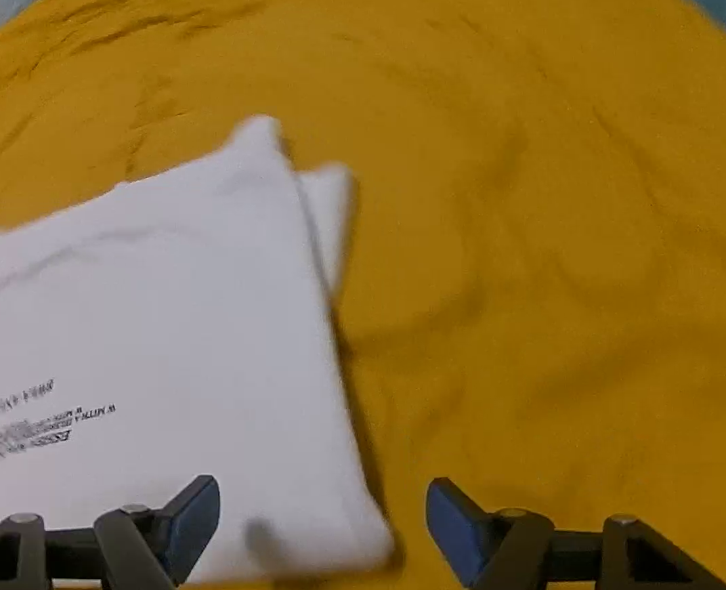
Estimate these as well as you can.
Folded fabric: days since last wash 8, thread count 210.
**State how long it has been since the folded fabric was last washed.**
8 days

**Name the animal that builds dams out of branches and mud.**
Beavers build dams out of branches and mud.

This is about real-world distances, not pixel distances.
**What's the straight distance from pixel (74, 496) over to pixel (322, 76)? No need to be exact.**
39 cm

**how far between the yellow cloth @ (602, 250) and pixel (655, 206)
No need to be exact.**
6 cm

**Can you see whether pixel (74, 496) or pixel (322, 76) is farther from the camera?**
pixel (322, 76)

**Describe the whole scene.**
A folded white piece of fabric with small dark printing lies on a wrinkled mustard-yellow cloth. Two dark gripper fingers with bluish pads reach in from the bottom edge. The view is slightly blurry.

**Distance of the yellow cloth @ (602, 250) from the lens? No need to be exact.**
26 cm

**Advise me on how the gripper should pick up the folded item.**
Pinch the folded layers together at an edge and lift slowly so they don't come unfolded.

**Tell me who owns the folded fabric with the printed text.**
Can't tell from the photo.

